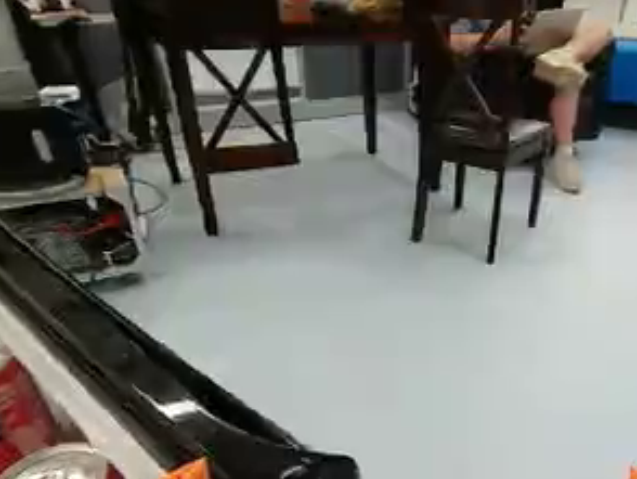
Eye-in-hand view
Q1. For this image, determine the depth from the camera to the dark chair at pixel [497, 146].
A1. ~6.2ft

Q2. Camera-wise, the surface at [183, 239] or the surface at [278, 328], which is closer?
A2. the surface at [278, 328]

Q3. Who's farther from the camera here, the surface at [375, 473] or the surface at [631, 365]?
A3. the surface at [631, 365]

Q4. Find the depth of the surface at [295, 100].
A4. ~13.3ft

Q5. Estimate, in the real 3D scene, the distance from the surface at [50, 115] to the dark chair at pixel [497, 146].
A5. ~4.5ft

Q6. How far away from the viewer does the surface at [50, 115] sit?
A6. ~5.7ft

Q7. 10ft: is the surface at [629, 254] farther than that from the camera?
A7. no

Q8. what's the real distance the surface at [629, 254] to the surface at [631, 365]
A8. ~2.7ft

